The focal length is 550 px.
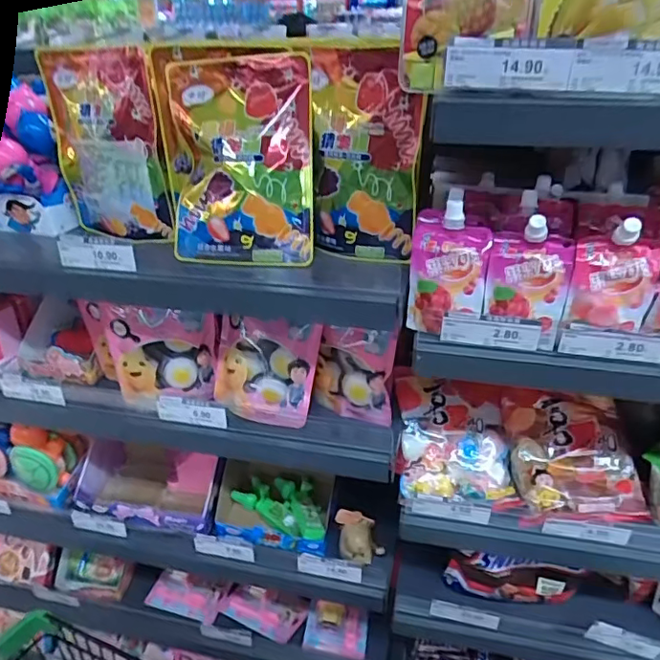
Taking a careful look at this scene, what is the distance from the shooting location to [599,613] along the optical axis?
0.825m

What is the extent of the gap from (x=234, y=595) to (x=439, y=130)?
98.6 cm

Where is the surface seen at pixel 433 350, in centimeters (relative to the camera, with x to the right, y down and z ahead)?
(11.3, 2.2, 59.3)

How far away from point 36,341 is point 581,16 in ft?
2.960

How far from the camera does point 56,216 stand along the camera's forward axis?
0.757 meters

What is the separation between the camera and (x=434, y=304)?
23.24 inches

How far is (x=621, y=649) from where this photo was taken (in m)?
0.792

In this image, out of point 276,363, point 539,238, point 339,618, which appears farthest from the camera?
point 339,618

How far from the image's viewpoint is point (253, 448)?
739 mm

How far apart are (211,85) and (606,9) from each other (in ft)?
1.345

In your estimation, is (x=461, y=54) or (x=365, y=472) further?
(x=365, y=472)

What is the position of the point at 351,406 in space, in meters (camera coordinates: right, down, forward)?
(0.030, 0.105, 0.755)

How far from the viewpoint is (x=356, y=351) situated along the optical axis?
2.367ft

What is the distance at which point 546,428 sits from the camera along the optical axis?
773 mm

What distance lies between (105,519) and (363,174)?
0.721 metres

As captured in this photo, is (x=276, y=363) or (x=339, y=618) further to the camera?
(x=339, y=618)

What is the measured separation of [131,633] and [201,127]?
3.313 ft

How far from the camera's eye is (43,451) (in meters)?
0.957

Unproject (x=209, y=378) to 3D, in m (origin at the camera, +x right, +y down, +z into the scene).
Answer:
(-0.175, 0.070, 0.795)

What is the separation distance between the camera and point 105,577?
1.133m

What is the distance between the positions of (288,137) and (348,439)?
1.256ft

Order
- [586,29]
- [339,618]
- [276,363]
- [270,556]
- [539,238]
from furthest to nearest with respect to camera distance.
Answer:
1. [339,618]
2. [270,556]
3. [276,363]
4. [539,238]
5. [586,29]

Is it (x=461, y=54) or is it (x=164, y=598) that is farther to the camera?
(x=164, y=598)
